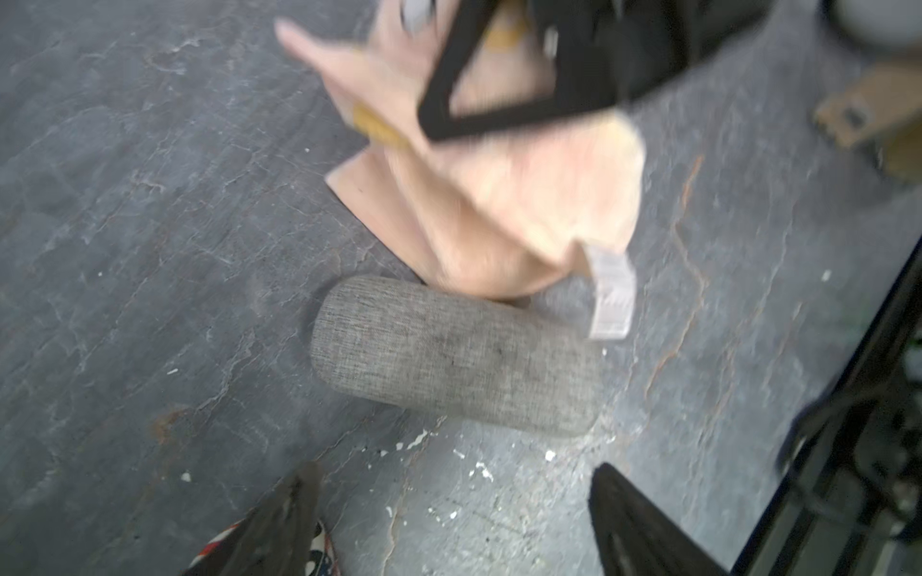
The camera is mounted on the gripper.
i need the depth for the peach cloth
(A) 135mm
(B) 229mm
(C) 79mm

A

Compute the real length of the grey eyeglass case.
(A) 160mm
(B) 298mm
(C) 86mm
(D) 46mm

A

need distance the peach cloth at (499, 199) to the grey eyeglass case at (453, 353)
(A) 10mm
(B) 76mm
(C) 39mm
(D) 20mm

B

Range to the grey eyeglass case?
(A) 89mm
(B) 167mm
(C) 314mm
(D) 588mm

B

